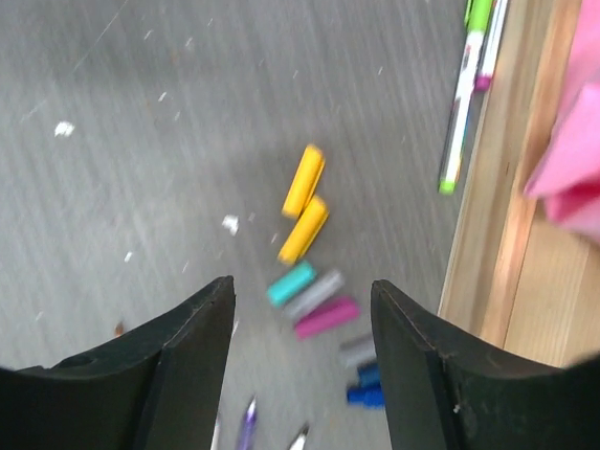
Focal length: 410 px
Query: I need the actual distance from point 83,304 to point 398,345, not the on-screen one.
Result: Close to 0.209 m.
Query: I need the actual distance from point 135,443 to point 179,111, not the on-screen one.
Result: Close to 0.209 m.
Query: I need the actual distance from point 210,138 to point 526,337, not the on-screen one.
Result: Close to 0.248 m.
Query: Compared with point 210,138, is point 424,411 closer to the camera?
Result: Yes.
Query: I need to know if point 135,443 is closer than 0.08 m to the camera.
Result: Yes.
